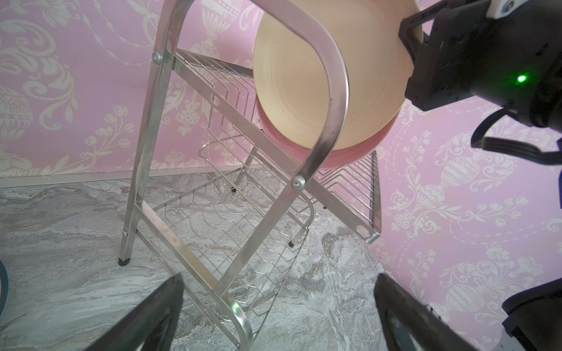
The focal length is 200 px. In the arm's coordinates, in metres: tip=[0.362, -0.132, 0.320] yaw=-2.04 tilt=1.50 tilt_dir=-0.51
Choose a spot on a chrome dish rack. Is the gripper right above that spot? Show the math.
Chrome dish rack: pixel (332, 91)
Where the gripper would land: below the image
Error right in the image ≈ -0.005 m
Error up in the image ≈ 0.074 m
Image right, in the arm's axes = (cos(yaw), sin(yaw)) = (cos(-2.04), sin(-2.04)) = (-0.452, -0.892)
Image up, in the arm's axes = (-sin(yaw), cos(yaw)) = (0.892, -0.452)
Move = error right × image right + error up × image up = -0.005 × (-0.452, -0.892) + 0.074 × (0.892, -0.452) = (0.068, -0.029) m
Target = tip + move = (0.362, -0.132) + (0.068, -0.029) = (0.430, -0.161) m
Length of the move = √(0.068² + (-0.029)²) = 0.074 m
Lined up (within 0.02 m)? 0.074 ≥ 0.02, so no
